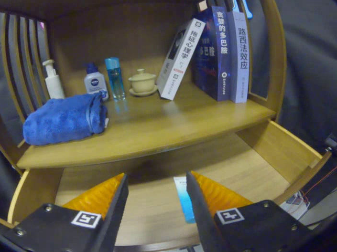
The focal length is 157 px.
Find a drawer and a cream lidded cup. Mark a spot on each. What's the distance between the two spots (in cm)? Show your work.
Drawer: pixel (278, 148), depth ≈ 24.9 cm
Cream lidded cup: pixel (142, 81), depth ≈ 41.9 cm
Offset across the image ≈ 34.7 cm
Depth offset = 41.9 − 24.9 = 17.0 cm
Total distance = √(offset across the image² + depth offset²) = √(34.7² + 17.0²) = 38.6 cm
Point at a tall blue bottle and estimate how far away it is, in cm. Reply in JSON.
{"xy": [115, 78], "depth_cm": 41.8}
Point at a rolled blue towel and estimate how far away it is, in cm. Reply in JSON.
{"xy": [64, 118], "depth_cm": 24.3}
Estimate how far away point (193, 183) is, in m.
0.123
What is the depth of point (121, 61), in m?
0.477
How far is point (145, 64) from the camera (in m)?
0.503
